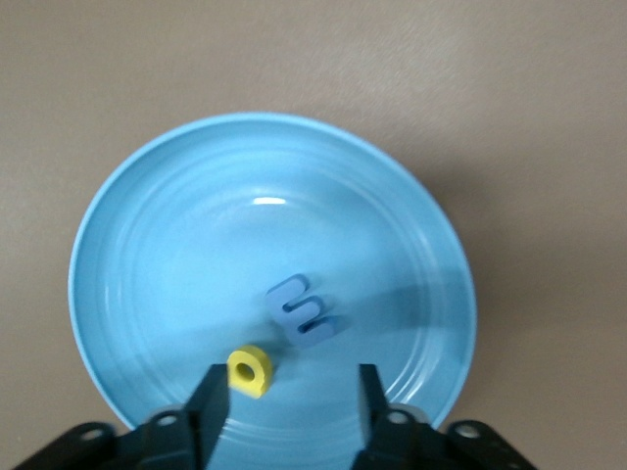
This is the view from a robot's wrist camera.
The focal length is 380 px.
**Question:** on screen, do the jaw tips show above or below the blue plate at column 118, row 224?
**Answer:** below

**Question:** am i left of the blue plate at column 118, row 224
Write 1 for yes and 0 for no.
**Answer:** 0

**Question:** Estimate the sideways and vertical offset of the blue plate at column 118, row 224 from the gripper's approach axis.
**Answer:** left by 89 millimetres, up by 67 millimetres

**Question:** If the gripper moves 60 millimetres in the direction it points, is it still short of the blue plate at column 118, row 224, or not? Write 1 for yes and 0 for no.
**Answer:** 0

